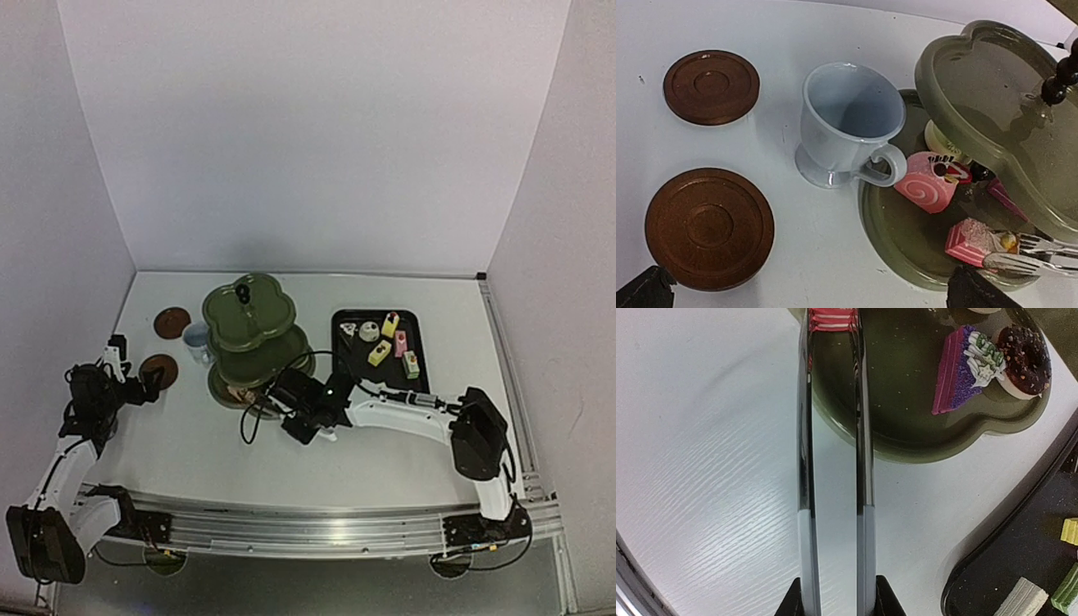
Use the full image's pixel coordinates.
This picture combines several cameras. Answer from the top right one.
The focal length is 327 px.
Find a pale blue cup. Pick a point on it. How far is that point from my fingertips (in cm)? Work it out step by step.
Where the fingertips would meet: at (811, 289), depth ≈ 9.3 cm
Pale blue cup: at (848, 122), depth ≈ 31.6 cm
Forward = object depth - fingertip depth = 31.6 - 9.3 = 22.3 cm
Right of the fingertips ≈ 3.6 cm
Down from the fingertips ≈ -5.2 cm
Total distance = sqrt(forward^2 + right^2 + down^2) = sqrt(22.3^2 + 3.6^2 + (-5.2)^2) = 23.2 cm
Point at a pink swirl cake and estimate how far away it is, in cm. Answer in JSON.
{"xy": [928, 182], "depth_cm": 28.6}
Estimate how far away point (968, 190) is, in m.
0.337
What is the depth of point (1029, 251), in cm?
24.4
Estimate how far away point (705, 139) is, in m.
0.316
